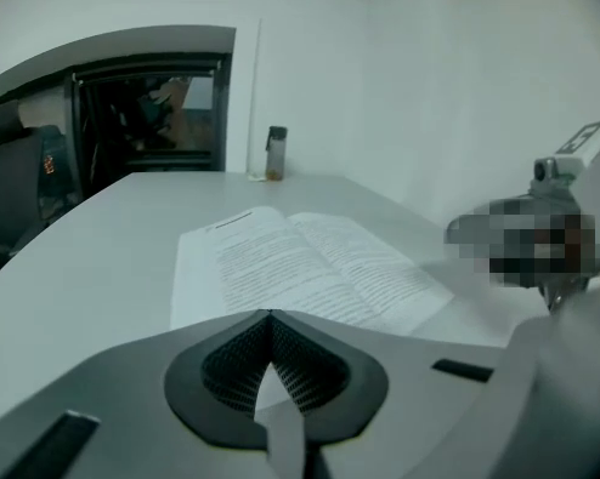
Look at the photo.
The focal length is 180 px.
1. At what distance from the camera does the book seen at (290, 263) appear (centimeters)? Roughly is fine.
Roughly 21 centimeters
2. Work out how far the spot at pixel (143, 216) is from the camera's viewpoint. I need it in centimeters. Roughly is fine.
Roughly 28 centimeters
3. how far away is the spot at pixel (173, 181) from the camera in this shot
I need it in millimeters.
Roughly 492 millimeters
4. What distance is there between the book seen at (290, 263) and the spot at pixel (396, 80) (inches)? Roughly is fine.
Roughly 33 inches
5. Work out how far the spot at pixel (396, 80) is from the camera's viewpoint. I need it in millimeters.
Roughly 551 millimeters
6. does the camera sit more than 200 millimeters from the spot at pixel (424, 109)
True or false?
True
